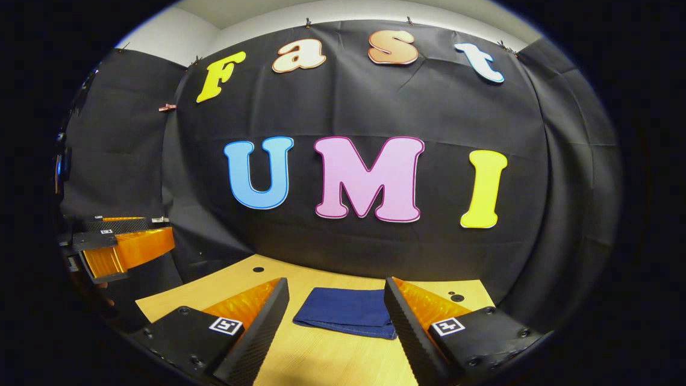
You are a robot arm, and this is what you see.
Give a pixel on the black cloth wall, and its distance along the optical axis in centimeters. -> (368, 250), 68.0 cm
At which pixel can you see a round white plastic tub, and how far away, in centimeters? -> I can't answer that: there isn't a round white plastic tub in the photo.
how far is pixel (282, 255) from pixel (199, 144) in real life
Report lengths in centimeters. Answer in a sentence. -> Between pixel (199, 144) and pixel (282, 255), the distance is 81.9 cm.
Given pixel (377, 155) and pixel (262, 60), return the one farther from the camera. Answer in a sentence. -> Measured from the camera, the farther of pixel (377, 155) and pixel (262, 60) is pixel (262, 60).
